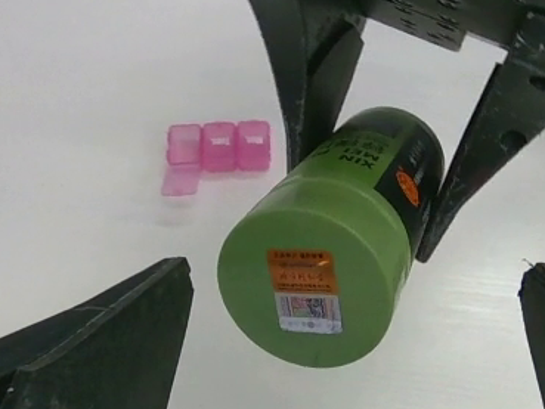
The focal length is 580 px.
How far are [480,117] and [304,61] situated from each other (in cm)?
5.7

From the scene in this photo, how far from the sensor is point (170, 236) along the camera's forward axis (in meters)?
0.49

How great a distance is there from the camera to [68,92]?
55.7cm

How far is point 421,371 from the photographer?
431 millimetres

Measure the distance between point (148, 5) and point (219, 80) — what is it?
118 millimetres

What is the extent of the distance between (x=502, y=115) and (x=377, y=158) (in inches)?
1.67

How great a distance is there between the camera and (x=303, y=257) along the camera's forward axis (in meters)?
0.15

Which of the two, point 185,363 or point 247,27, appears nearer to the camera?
point 185,363

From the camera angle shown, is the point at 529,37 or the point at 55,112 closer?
the point at 529,37

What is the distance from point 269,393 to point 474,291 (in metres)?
0.18

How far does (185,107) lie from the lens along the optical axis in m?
0.54

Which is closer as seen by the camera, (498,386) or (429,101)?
(498,386)

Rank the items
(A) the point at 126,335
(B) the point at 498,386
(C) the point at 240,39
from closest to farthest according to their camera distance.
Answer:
(A) the point at 126,335 → (B) the point at 498,386 → (C) the point at 240,39

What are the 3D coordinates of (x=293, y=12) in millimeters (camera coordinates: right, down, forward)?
(6, -54, 163)

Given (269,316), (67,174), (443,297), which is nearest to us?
(269,316)

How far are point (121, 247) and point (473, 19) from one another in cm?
38.9

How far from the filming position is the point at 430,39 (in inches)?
8.31

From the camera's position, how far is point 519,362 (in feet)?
1.40

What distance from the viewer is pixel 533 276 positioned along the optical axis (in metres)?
0.13

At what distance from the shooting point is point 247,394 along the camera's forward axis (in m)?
0.43

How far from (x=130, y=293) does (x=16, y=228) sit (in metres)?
0.42

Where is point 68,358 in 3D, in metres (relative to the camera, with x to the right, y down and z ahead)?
(-0.031, 0.024, 0.094)

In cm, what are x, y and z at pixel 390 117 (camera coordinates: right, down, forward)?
(4.6, -3.4, 22.0)
